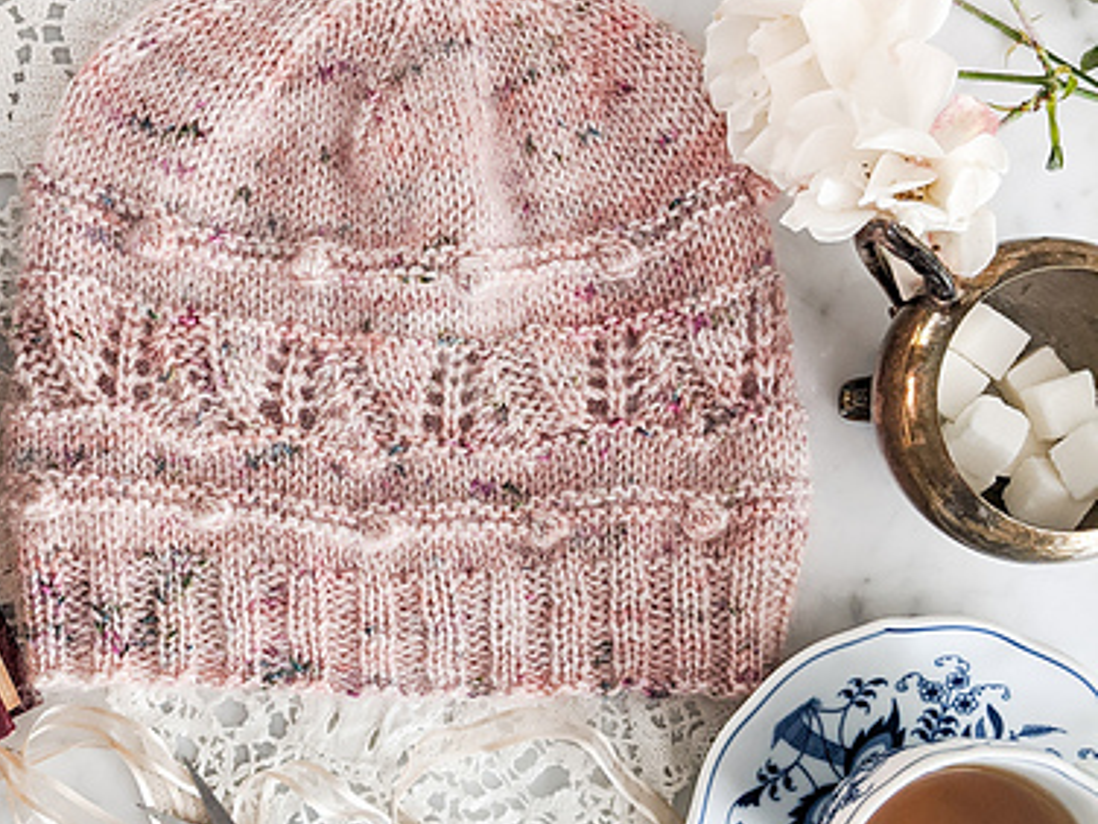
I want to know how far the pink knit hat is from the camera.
Depth: 0.606 meters.
